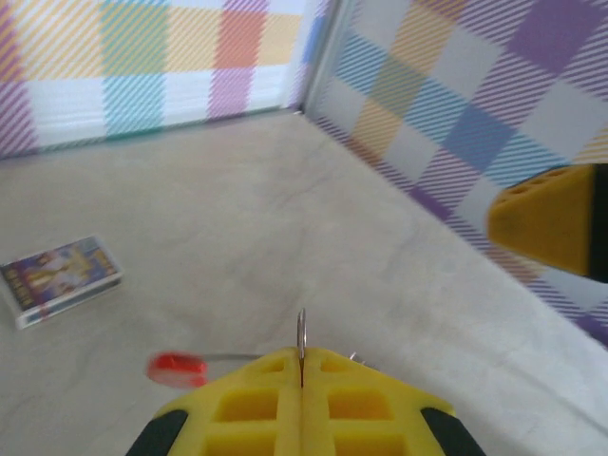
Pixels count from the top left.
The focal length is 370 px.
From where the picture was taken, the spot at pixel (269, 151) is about 62 centimeters away.
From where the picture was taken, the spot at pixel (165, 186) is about 48 centimeters away.
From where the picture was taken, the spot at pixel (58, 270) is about 33 centimeters away.
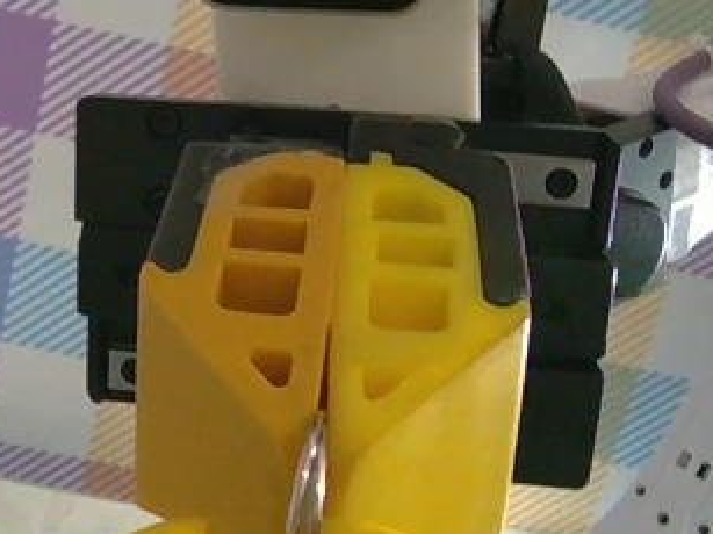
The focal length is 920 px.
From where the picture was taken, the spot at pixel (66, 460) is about 76 centimeters away.
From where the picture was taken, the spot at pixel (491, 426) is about 11 centimeters away.
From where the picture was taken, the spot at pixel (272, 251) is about 13 centimeters away.
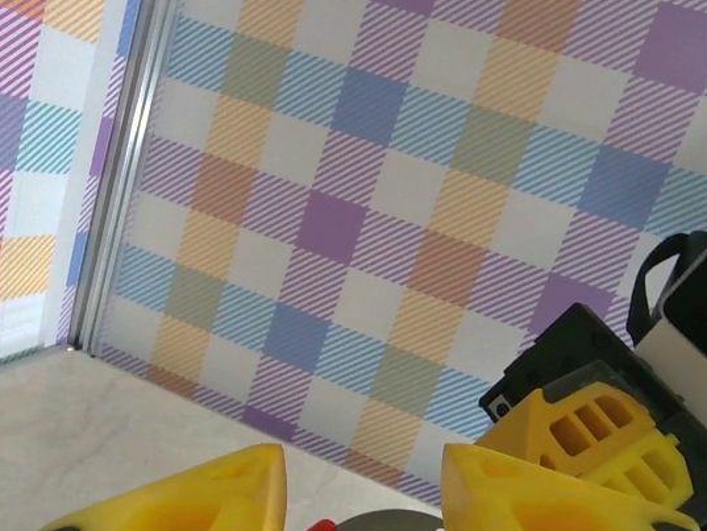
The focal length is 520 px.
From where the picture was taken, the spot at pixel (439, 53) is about 69 centimeters away.
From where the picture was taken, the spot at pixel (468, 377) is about 73 centimeters away.
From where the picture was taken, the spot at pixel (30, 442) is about 56 centimeters away.
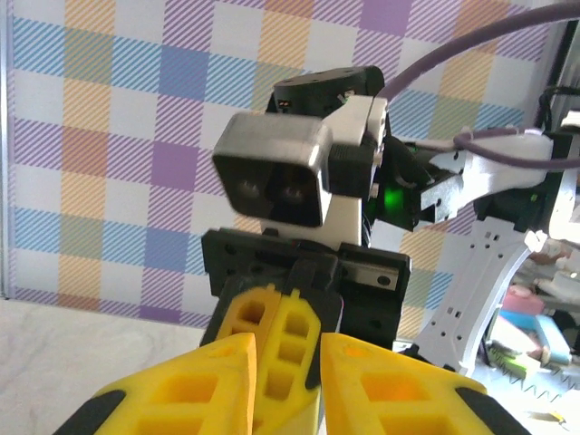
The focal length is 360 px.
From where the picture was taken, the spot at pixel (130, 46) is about 65 centimeters away.
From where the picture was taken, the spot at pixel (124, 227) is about 73 centimeters away.
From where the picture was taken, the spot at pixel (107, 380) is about 52 centimeters away.
